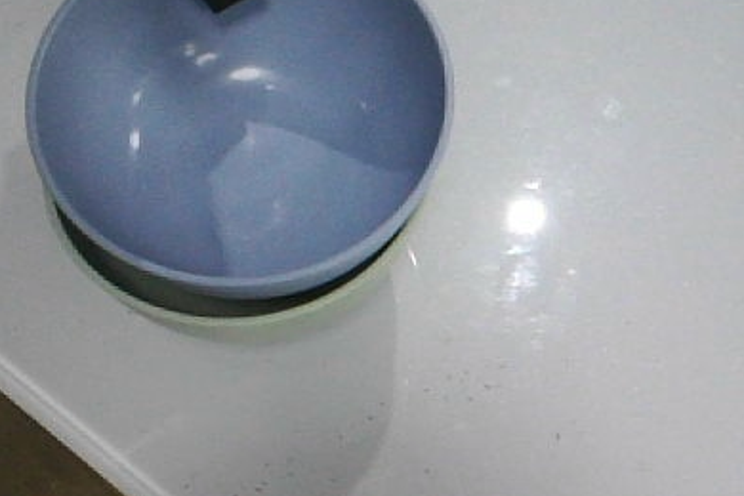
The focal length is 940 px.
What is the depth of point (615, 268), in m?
0.377
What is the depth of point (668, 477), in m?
0.342
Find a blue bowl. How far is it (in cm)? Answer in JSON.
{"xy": [235, 153], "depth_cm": 37.0}
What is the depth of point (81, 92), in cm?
33.3
